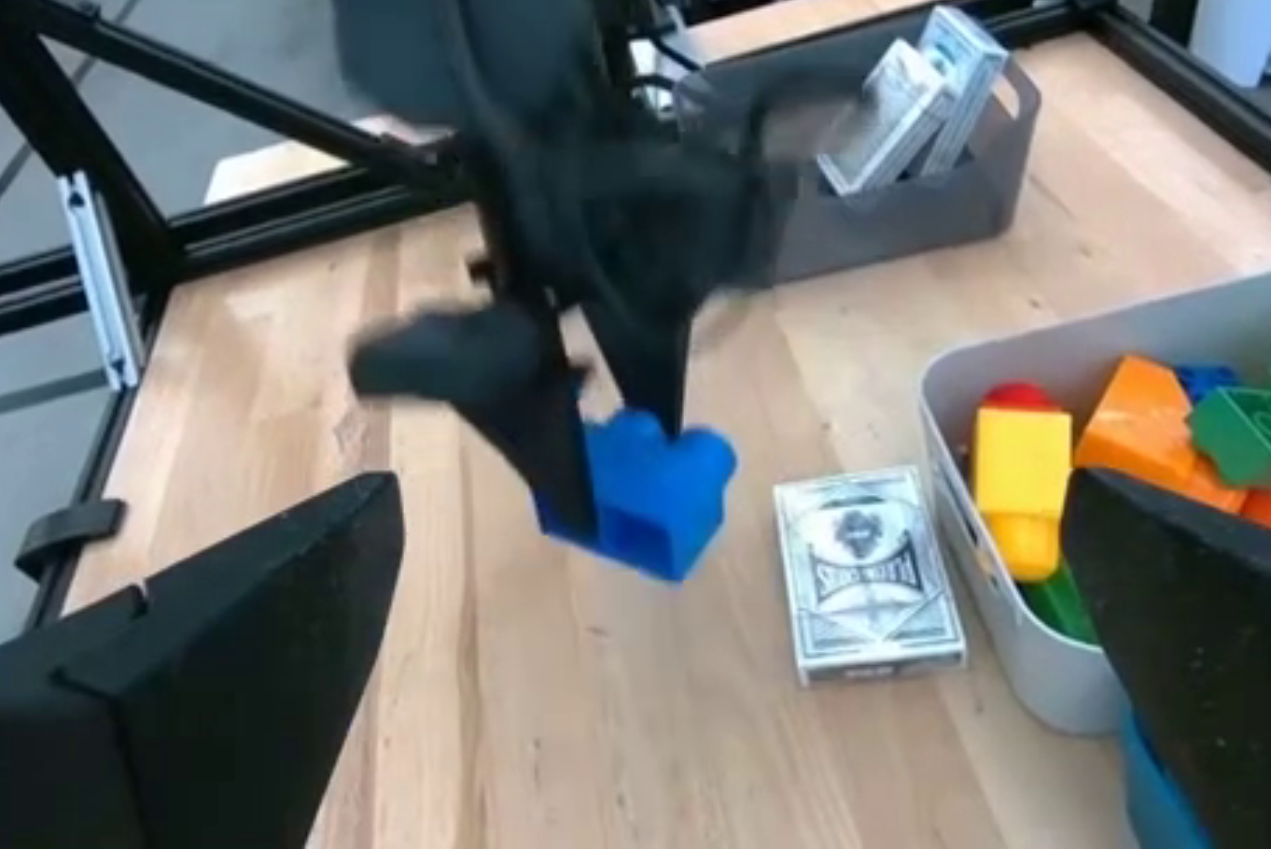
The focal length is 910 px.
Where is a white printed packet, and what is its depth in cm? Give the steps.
Location: (863, 575)
Edge pixels: (785, 586), (943, 562)
Size in pixels = sqrt((943 - 785)**2 + (586 - 562)**2) = 160 px
Actual size ~ 6.6 cm
Distance from the camera = focal length * actual size / size in pixels = 910 * 6.6 / 160 = 37.5 cm
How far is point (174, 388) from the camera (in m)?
0.604
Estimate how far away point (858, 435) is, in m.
0.455
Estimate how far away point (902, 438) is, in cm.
44.7
